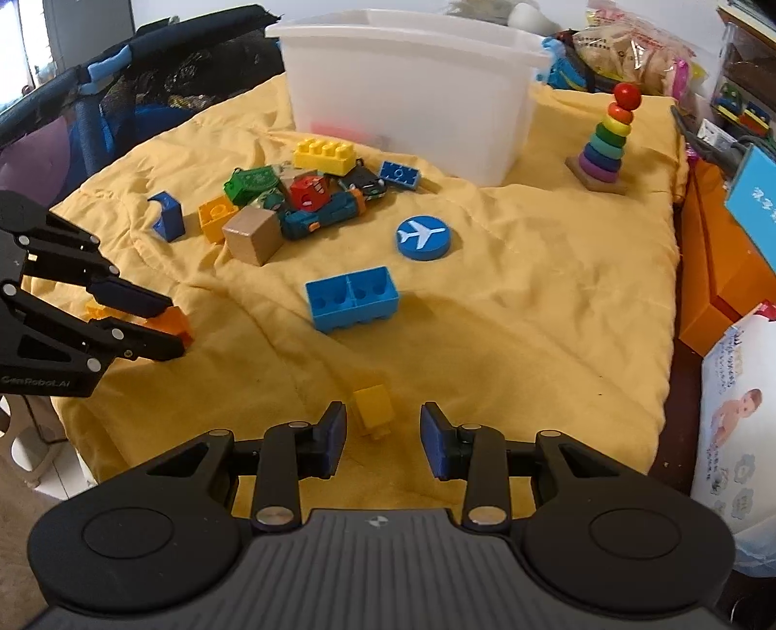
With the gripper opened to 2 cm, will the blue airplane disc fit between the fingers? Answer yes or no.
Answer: no
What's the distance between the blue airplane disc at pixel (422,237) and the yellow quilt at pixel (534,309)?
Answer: 8.9 cm
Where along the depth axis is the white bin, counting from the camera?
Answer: 25.9 cm
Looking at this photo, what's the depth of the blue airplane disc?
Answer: 24.1 cm
